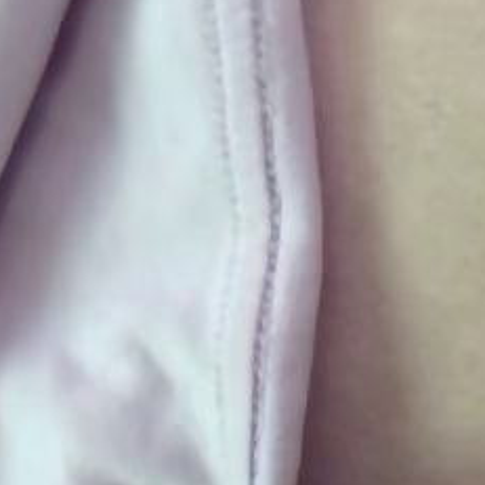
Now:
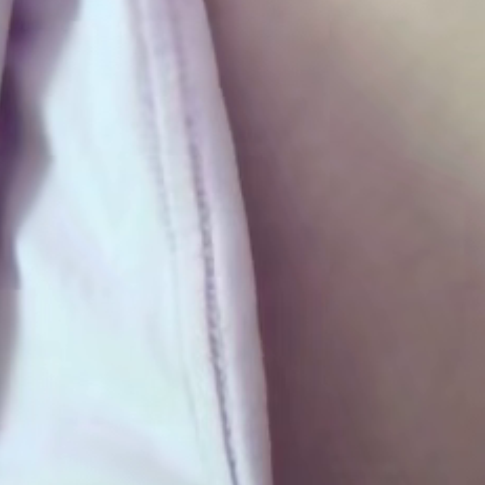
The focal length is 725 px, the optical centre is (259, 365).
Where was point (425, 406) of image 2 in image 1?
out of view
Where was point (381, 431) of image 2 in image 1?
out of view
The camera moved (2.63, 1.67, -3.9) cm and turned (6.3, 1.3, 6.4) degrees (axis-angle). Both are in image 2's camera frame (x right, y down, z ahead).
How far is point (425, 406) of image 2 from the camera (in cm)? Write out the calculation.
Same point in image 1: out of view, so can't triangulate
Estimated depth ≈ 12.8 cm
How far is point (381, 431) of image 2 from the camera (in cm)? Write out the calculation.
Same point in image 1: out of view, so can't triangulate
Estimated depth ≈ 13.1 cm
